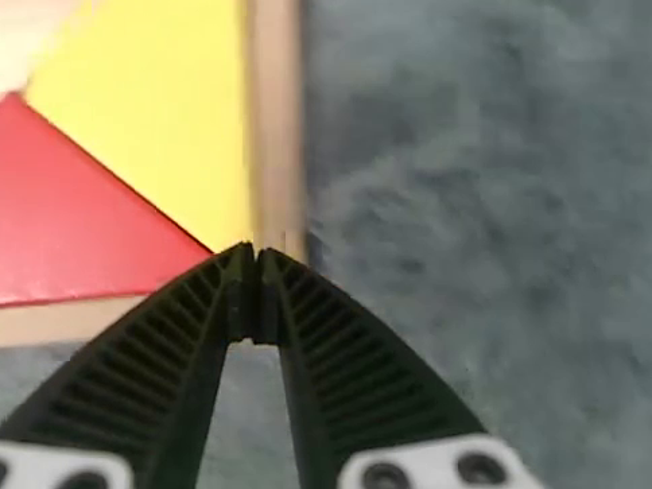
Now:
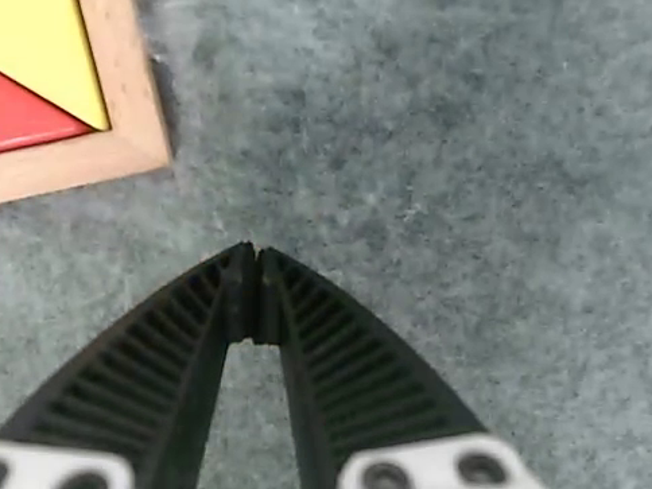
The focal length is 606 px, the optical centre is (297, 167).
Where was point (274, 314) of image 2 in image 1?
on the gripper
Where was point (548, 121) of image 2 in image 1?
[633, 310]
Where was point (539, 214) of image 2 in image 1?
[614, 388]
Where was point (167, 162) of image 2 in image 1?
hidden
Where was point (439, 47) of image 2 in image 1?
[548, 236]
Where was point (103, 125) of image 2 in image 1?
hidden
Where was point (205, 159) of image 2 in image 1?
hidden
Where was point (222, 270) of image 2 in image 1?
on the gripper
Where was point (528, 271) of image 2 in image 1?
[597, 436]
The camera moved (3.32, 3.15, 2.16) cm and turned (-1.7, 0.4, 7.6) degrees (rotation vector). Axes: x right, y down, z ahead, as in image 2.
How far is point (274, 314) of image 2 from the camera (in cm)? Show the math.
In image 1: it moves with the camera, so can't triangulate
Depth ≈ 11.5 cm
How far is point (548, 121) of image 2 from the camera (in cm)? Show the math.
In image 1: (633, 310)
Lens distortion: small
With the camera's turn undone = (633, 310) rotated by (1.7, -0.4, -7.6) degrees = (640, 246)
Shift in y = 246 − 121 = 125 px
Pixels from centre = 246 − 167 = 79 px
Depth = (focal length × move down − pixels from centre × move ahead) / shift = (606 × 3.15 − 79 × 2.16) / 125 = (1908.9 − 170.64) / 125 = 1738.26 / 125 = 13.9 cm
